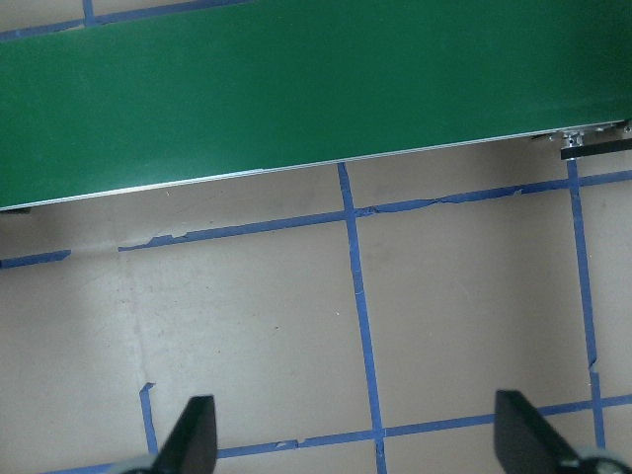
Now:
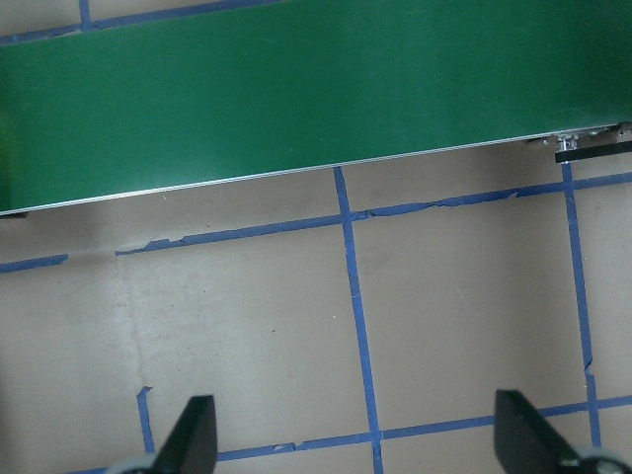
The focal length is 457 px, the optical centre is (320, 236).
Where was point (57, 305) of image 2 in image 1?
[60, 301]
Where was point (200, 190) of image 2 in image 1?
[204, 186]
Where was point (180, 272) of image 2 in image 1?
[183, 268]
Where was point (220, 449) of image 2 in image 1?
[222, 447]
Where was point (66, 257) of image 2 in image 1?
[69, 252]
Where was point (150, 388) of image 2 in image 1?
[153, 384]
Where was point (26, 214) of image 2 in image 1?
[28, 210]
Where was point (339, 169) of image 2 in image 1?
[342, 165]
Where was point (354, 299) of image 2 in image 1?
[357, 296]
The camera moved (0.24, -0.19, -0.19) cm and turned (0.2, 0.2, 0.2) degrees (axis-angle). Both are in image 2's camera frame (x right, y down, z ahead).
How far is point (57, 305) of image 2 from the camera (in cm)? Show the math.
Match in image 1: (60, 301)
Lens distortion: small
With the camera's turn undone = (60, 301) rotated by (-0.2, -0.2, -0.2) degrees = (58, 304)
Shift in x = 58 − 57 = 1 px, too small to triangulate
Estimated depth ≈ 49.5 cm
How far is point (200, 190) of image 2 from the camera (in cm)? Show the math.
Match in image 1: (204, 186)
Lens distortion: small
With the camera's turn undone = (204, 186) rotated by (-0.2, -0.2, -0.2) degrees = (202, 188)
Shift in x = 202 − 200 = 2 px, too small to triangulate
Estimated depth ≈ 48.8 cm
